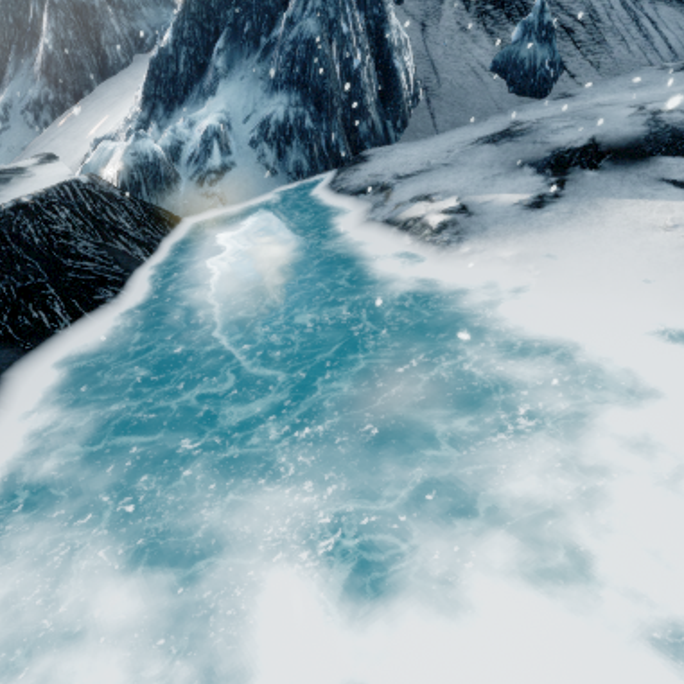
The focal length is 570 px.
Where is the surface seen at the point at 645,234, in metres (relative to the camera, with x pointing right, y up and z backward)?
(3.21, 1.18, -6.37)

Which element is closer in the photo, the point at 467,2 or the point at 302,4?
the point at 302,4

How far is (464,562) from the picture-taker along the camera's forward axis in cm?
343

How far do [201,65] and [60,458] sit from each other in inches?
461

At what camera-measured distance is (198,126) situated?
1173 cm

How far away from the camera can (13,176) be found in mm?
15772

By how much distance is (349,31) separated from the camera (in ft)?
41.7

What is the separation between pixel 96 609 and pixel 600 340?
13.8ft

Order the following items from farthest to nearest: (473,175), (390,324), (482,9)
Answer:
(482,9) > (473,175) > (390,324)

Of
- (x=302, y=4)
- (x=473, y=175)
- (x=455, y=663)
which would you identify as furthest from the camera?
(x=302, y=4)

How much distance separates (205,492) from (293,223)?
6.30 m

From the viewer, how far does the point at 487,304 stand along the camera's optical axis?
580cm

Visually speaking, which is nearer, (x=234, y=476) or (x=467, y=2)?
(x=234, y=476)

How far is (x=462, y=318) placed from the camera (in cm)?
575

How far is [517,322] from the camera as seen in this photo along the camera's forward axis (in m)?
5.42

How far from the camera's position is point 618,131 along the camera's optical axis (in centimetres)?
864

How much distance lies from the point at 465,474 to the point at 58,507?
2934 mm

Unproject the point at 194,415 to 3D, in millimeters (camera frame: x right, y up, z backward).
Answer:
(-1319, -637, -5073)

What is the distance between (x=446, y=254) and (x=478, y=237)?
19.5 inches

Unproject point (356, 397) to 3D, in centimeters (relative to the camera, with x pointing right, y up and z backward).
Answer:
(10, -45, -499)

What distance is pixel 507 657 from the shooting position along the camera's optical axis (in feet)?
9.64

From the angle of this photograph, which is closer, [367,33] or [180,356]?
[180,356]

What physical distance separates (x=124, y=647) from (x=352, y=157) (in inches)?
423
